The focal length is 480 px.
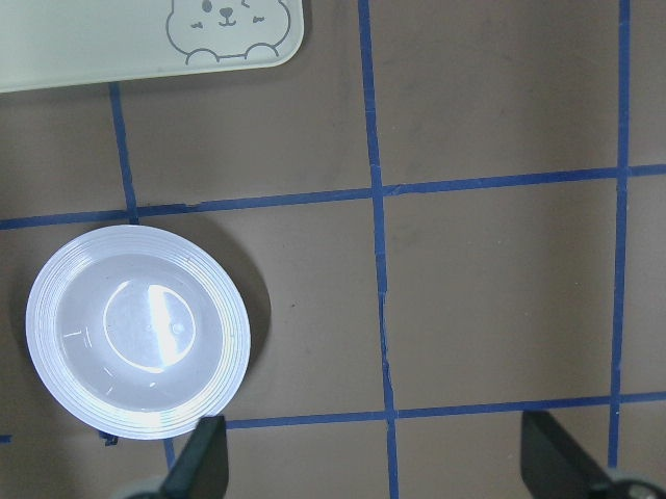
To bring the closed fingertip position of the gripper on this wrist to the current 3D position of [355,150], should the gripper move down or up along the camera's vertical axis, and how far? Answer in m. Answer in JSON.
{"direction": "up", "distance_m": 0.154}

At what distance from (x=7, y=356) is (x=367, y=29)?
50.4cm

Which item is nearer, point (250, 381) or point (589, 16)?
point (589, 16)

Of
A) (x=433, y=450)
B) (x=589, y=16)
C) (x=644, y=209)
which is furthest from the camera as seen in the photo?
(x=433, y=450)

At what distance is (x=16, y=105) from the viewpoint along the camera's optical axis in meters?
0.47

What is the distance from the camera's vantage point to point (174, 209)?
0.48 metres

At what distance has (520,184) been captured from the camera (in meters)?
0.47

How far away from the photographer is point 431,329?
50.1cm

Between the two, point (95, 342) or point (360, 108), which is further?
point (95, 342)

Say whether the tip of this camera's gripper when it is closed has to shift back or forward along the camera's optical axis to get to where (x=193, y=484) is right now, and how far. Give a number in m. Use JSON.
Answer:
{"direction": "back", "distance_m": 0.048}

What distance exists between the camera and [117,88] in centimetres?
46.3

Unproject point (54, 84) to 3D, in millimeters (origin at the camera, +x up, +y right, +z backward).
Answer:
(157, -266, -458)

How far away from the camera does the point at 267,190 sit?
478 millimetres

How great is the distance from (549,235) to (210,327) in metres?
0.35

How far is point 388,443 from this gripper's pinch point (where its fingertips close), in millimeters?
399

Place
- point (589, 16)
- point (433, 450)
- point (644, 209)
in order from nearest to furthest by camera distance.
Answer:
1. point (589, 16)
2. point (644, 209)
3. point (433, 450)

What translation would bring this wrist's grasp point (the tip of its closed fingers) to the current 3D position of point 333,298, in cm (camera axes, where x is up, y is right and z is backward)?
(0.7, -1.3, -33.7)

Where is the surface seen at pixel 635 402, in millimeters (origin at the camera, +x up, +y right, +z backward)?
(-163, 318, -510)

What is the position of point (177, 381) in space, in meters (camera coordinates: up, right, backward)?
(-0.137, -0.164, -0.503)

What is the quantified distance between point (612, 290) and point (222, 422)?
46.7cm

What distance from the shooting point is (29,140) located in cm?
47.4

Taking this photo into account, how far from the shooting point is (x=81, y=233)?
492mm

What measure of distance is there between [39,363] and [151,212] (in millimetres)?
188

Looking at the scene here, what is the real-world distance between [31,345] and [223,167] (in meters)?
0.26

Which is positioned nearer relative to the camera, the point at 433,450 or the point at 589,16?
the point at 589,16

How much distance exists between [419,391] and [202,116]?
357 millimetres

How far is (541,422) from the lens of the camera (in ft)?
0.44
